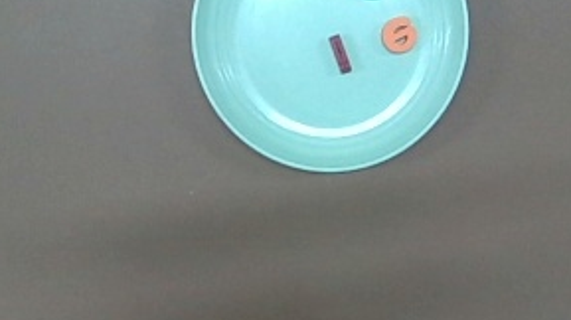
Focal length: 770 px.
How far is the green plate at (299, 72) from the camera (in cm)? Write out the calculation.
Real size: about 19.7 cm
Edges: (192, 31), (467, 31)
Size in the image = 467 - 192 = 275 px
Distance = focal length * real size / size in the image = 770 * 19.7 / 275 = 55.2 cm
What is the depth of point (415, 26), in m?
0.565
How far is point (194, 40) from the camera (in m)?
0.541
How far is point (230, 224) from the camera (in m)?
0.598
